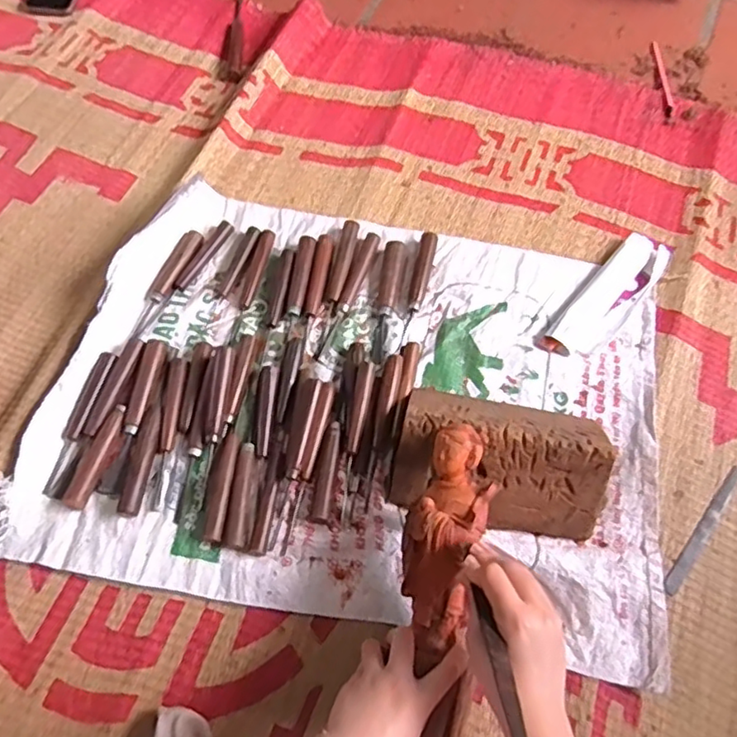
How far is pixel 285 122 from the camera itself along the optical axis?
88.9 cm

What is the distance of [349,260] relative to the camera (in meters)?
0.761

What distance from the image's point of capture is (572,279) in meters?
0.763

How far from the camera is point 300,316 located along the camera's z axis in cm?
73.6

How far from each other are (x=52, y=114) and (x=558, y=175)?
730 millimetres

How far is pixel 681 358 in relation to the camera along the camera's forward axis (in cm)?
71.5

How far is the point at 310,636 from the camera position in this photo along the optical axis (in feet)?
1.948

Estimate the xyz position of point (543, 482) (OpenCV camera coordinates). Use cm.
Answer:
(17.4, 11.3, 61.4)

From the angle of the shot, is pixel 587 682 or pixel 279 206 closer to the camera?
pixel 587 682

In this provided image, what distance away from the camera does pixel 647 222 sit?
80.5 cm

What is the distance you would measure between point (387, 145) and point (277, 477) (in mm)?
490

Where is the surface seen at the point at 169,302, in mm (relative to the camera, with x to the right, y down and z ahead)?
(-241, -80, 748)

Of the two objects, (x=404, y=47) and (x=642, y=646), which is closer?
(x=642, y=646)

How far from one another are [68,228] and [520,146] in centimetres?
61.9

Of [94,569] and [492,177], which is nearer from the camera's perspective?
[94,569]

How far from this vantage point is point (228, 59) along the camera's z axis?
3.055 feet

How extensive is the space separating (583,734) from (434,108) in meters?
0.792

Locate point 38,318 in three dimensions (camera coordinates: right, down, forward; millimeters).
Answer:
(-398, -60, 744)

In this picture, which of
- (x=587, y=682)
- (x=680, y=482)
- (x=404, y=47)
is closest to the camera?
(x=587, y=682)

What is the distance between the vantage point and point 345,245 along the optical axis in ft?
2.518

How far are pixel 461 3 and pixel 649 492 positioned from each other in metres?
0.819

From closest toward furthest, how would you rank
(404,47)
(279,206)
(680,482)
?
(680,482) → (279,206) → (404,47)

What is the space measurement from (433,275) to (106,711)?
0.572 metres
